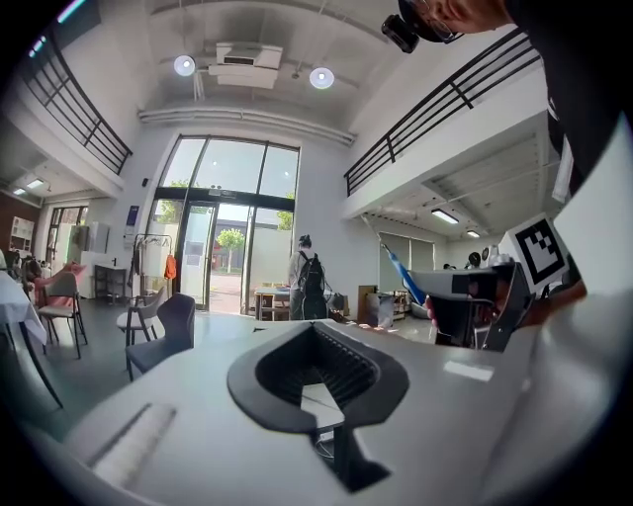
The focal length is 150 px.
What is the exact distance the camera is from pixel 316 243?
3.304 metres

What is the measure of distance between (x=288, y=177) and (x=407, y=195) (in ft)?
9.056

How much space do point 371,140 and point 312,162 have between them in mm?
1523

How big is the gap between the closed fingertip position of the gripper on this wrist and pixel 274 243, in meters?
3.283

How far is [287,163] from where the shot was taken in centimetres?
349.9

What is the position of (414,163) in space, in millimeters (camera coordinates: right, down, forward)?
(1417, -1233, 1698)

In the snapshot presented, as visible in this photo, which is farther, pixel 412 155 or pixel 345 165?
pixel 345 165

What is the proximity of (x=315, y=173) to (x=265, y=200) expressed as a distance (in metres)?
1.381

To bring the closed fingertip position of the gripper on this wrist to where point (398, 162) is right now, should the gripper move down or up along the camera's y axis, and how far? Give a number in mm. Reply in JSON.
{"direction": "up", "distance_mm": 1457}

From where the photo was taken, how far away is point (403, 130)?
78.30 inches

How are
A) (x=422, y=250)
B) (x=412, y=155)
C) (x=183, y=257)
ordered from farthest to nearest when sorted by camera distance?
(x=422, y=250)
(x=183, y=257)
(x=412, y=155)

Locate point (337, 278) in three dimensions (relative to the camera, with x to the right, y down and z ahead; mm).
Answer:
(539, 638, 3391)

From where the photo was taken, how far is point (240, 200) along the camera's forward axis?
2999 millimetres

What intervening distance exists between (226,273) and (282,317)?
1.615 m

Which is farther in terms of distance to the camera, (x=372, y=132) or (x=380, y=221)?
(x=380, y=221)

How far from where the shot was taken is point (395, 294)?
403.7 cm

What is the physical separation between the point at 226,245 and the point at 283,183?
1973mm

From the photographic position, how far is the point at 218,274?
2.836m

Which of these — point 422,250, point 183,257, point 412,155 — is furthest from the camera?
point 422,250

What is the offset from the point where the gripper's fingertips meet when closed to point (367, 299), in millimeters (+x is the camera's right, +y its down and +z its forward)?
(1330, 1195, 3444)

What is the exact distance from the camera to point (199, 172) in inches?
106.00

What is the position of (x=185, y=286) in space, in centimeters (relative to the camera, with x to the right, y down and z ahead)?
(-269.1, 74.2, 250.7)

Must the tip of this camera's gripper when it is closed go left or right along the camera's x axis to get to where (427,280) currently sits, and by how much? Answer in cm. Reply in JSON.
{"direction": "right", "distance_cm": 10.7}

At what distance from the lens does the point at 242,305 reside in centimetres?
292.3

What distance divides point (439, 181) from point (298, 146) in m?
3.476

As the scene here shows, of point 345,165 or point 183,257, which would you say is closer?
point 183,257

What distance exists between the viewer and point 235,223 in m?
3.013
